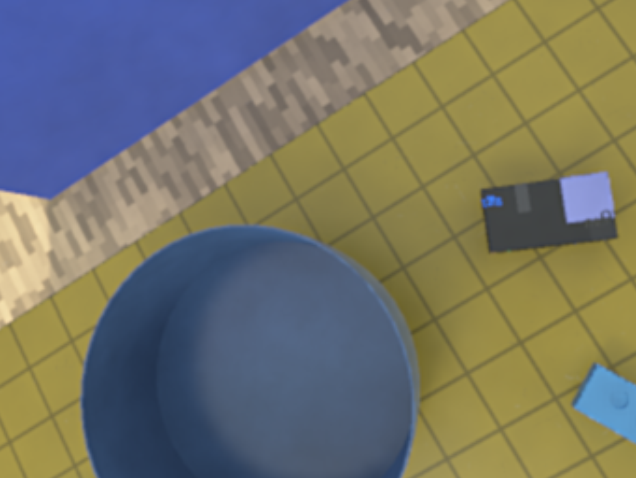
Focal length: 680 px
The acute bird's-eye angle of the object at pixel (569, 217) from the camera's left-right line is 6 deg.
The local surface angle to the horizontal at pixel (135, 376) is 86 deg.
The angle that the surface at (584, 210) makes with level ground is 0 deg.
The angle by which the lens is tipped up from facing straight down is 13 deg.
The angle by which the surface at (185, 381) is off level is 0 deg.
